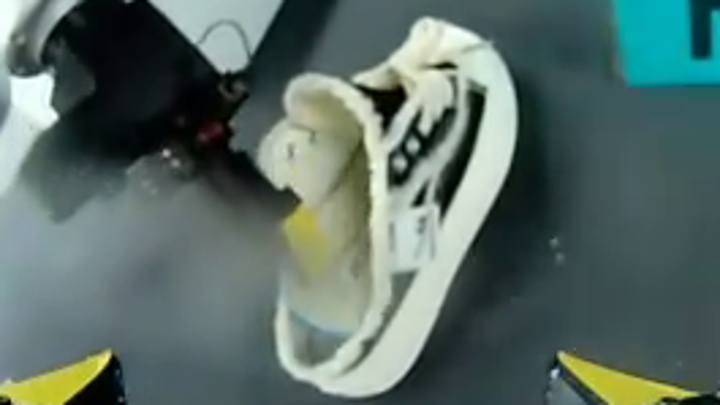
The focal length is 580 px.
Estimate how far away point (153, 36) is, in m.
0.29
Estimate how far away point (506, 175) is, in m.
0.37
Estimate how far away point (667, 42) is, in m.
0.31
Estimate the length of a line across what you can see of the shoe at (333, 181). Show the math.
Physical span ≈ 13.7 cm
Edge pixels: (262, 147), (467, 246)
Span in the image = √((467 − 262)² + (246 − 147)²) = 228 px
